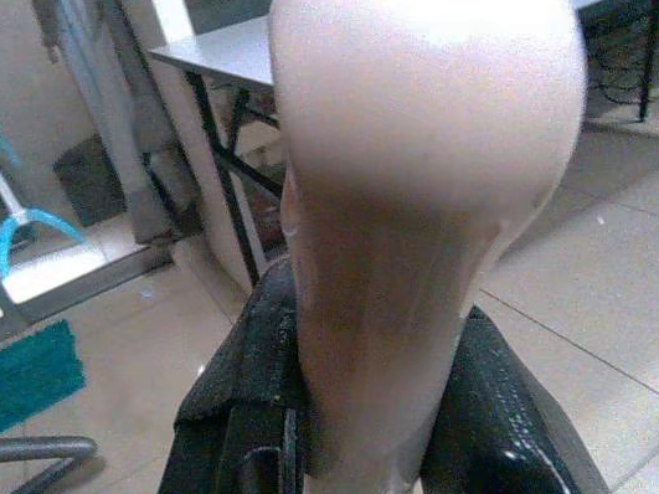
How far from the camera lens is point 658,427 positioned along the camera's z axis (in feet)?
2.800

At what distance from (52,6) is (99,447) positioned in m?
0.979

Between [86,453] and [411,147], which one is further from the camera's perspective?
[86,453]

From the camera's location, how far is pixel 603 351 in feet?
3.218

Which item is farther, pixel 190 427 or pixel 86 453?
pixel 86 453

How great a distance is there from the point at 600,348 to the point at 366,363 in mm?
1080

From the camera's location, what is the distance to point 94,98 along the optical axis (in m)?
1.233

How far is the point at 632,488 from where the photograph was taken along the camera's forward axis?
31.11 inches

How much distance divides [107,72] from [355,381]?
1.312 metres

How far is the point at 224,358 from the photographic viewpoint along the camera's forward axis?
2.65 inches

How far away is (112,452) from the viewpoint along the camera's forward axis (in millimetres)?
997

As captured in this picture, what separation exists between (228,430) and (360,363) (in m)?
0.017

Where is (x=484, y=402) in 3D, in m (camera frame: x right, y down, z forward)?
(0.019, 0.019, 0.061)

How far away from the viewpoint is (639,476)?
0.803 meters

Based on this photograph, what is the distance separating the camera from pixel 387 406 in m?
0.060

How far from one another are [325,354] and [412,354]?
0.034 feet

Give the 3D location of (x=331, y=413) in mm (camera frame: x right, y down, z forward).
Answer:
(0, 21, 64)

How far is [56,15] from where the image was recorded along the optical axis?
1152 millimetres

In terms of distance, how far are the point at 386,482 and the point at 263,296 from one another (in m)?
0.032

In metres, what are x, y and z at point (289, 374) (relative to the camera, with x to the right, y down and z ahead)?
(-0.005, 0.016, 0.063)
